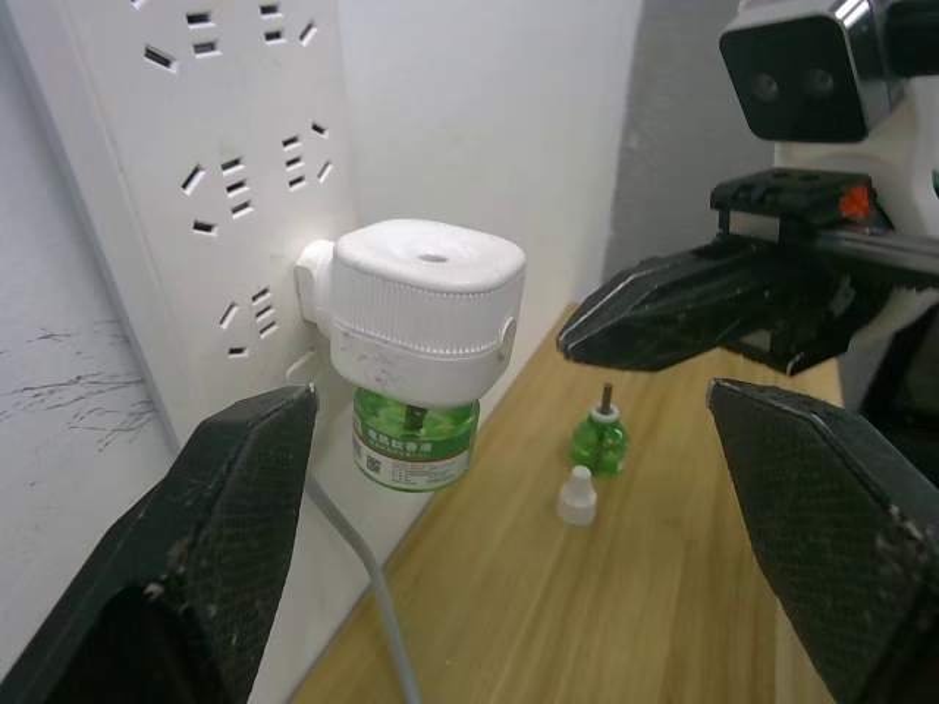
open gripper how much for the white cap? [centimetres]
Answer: 2.7
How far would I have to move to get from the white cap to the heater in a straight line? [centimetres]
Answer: 28.7
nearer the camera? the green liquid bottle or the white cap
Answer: green liquid bottle
